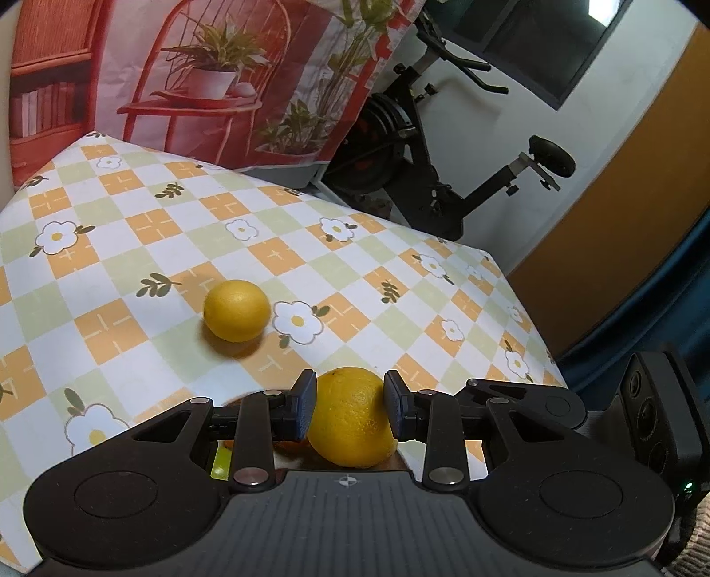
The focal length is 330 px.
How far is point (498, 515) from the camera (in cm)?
4.6
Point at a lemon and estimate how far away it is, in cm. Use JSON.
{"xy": [238, 309], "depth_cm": 26.6}
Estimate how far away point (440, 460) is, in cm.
6.4
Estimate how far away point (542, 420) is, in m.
0.077
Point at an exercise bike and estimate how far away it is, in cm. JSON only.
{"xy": [368, 163], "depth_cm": 139.1}
